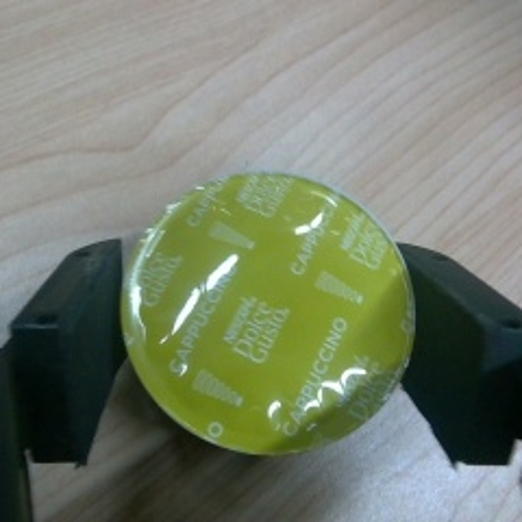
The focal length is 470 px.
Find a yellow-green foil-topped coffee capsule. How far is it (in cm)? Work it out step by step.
Position in the image: (266, 301)
Edge pixels: (122, 314), (412, 314)
Size in pixels = 412 − 122 = 290 px
True size ≈ 4.6 cm
Distance from the camera = focal length × true size / size in pixels = 470 × 4.6 / 290 = 7.5 cm
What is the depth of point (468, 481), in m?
0.112
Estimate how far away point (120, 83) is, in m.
0.146
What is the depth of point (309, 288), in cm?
7.5
